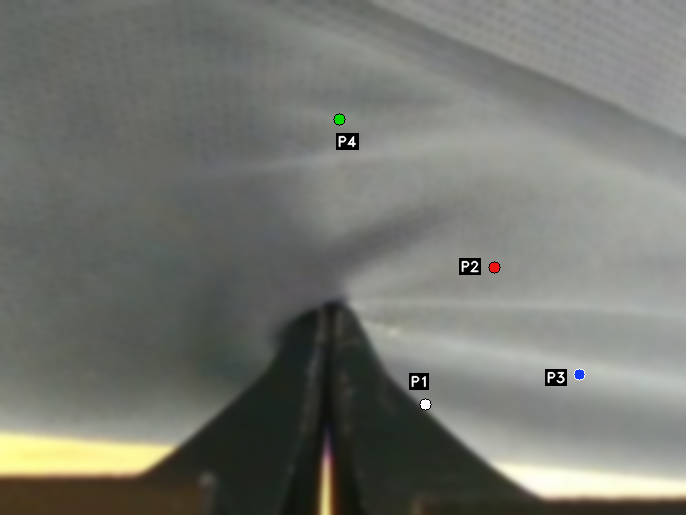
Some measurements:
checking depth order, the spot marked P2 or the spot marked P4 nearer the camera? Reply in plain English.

That's the spot marked P4.

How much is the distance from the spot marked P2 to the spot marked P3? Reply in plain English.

Looks like 5.5 centimeters.

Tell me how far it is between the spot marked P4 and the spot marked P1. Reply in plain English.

roughly 7.8 centimeters

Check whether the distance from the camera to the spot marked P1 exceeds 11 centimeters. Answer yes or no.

yes

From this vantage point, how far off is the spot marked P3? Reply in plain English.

18.8 centimeters.

